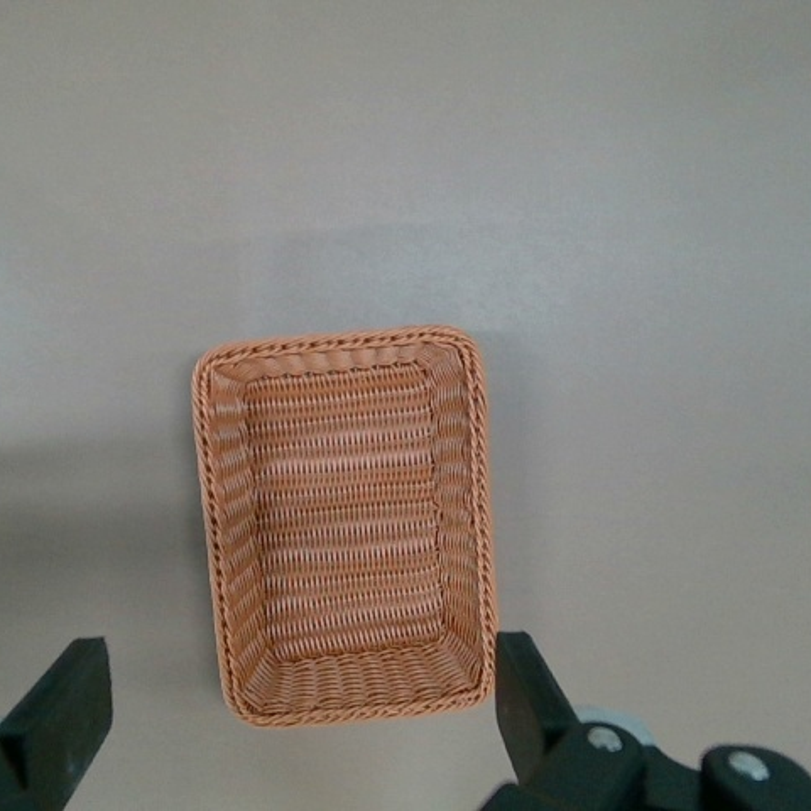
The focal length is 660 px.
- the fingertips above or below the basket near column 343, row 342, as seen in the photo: below
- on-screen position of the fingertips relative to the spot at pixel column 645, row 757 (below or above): above
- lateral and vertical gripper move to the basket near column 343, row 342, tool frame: right 1.2 centimetres / up 7.0 centimetres
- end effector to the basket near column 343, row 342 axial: 39.3 centimetres
